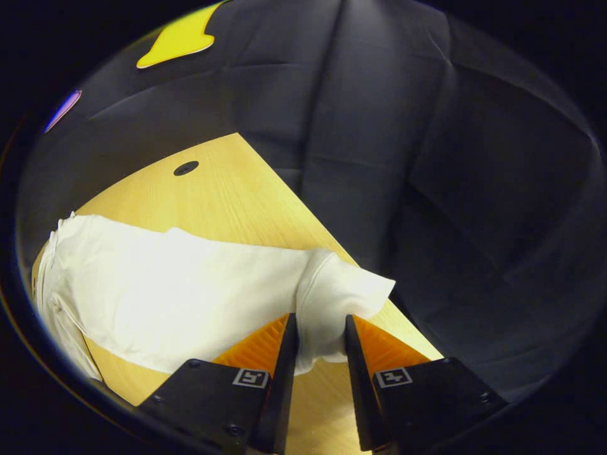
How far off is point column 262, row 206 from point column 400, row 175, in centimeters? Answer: Best guess: 36.0 centimeters.
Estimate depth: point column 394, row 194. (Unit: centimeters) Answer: I'd estimate 47.9 centimeters.
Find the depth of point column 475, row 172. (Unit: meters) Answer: The camera is 0.281 meters from point column 475, row 172.
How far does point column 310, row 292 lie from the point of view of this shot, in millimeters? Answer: About 143 millimeters from the camera.
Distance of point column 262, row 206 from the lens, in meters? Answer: Around 0.250 meters.
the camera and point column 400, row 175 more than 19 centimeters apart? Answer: yes
